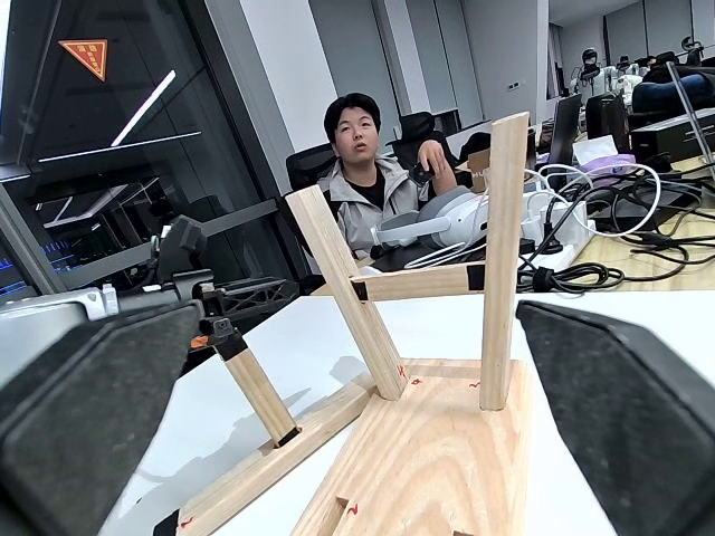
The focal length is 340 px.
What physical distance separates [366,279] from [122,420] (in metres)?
0.26

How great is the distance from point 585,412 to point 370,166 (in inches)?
48.36

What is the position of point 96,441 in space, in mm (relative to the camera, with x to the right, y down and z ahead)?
(-44, 26, 57)

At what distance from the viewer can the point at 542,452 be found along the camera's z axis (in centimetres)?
25.5

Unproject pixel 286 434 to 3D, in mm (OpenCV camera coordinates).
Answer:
(-67, 141, 325)

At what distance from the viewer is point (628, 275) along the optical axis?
1.504ft

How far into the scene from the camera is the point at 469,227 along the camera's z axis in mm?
631

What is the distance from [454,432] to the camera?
267 millimetres

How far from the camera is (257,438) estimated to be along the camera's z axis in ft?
1.24

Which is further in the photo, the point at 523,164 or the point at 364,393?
the point at 364,393

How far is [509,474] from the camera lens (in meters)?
0.22

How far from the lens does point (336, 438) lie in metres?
0.34

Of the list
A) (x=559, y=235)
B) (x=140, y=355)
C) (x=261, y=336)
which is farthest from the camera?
(x=261, y=336)

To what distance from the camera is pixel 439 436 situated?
269mm

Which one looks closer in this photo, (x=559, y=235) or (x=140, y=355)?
(x=140, y=355)

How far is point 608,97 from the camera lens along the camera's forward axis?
91.7cm

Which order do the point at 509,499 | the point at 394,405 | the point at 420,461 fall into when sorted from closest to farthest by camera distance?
the point at 509,499 < the point at 420,461 < the point at 394,405

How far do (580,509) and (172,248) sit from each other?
13.81 inches

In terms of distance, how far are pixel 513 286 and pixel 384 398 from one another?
6.33 inches

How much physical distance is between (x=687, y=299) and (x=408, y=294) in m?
0.32

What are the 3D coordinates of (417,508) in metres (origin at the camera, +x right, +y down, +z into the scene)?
(0.039, 0.143, 0.221)

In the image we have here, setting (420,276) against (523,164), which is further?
(420,276)

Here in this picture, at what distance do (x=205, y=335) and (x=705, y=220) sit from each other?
28.62 inches
